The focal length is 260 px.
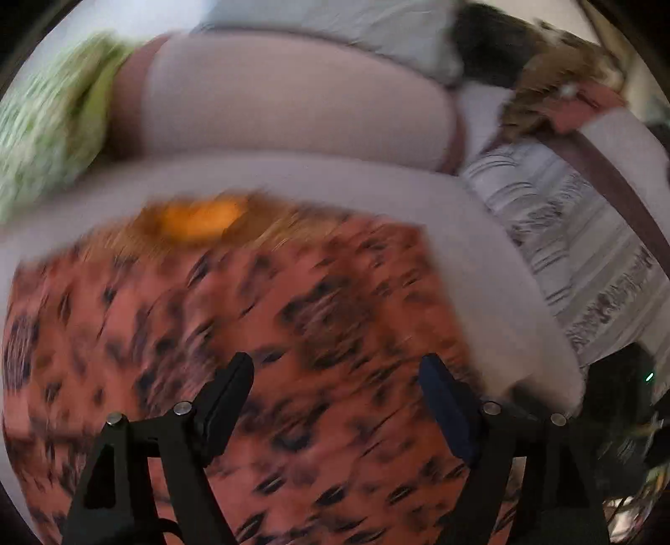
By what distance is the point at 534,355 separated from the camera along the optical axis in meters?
0.269

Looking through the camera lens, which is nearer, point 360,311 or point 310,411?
point 310,411

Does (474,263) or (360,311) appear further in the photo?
(474,263)

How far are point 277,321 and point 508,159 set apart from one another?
672mm

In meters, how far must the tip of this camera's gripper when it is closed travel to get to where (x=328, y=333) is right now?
0.075

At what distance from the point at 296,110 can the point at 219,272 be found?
344mm

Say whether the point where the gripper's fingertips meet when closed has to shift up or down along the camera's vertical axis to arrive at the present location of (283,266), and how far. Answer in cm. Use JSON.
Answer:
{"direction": "up", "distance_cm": 5.3}

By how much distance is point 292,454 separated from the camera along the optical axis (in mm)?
154

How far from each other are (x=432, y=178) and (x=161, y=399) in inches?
23.26

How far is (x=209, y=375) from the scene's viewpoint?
6.11 inches

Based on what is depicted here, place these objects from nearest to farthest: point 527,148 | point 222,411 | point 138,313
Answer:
point 222,411 → point 138,313 → point 527,148

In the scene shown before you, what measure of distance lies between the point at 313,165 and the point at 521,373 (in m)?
0.437

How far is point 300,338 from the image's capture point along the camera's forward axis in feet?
0.638

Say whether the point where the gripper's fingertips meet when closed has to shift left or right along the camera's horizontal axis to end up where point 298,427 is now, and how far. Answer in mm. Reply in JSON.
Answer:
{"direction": "left", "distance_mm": 24}

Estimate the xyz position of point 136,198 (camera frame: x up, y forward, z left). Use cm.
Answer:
(11.2, 24.1, 25.1)

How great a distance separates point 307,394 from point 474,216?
0.455 meters

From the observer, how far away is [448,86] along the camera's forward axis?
19.14 inches

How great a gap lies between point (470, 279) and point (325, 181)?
0.259m

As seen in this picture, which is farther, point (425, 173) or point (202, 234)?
point (425, 173)

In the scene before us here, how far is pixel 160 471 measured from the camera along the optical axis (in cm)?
10.9

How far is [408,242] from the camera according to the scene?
0.982 feet

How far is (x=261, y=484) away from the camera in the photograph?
0.440 feet

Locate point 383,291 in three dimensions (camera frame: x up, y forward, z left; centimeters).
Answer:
(-0.5, 24.7, -4.9)

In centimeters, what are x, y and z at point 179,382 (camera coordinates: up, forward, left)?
(-6.6, 14.4, 10.5)

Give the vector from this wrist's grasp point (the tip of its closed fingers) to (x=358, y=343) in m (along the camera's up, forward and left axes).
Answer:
(-0.012, 0.078, -0.021)

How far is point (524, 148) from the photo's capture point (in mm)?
446

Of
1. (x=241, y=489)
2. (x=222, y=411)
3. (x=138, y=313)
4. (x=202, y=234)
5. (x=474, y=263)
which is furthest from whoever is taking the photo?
(x=474, y=263)
